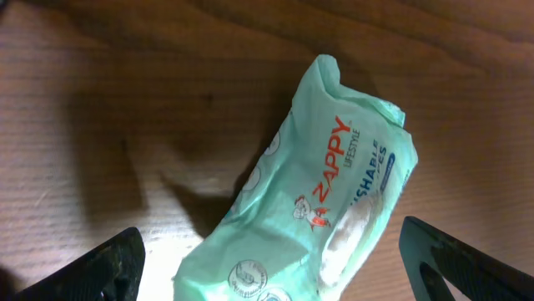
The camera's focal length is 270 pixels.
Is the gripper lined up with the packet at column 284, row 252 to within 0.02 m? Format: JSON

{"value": true}

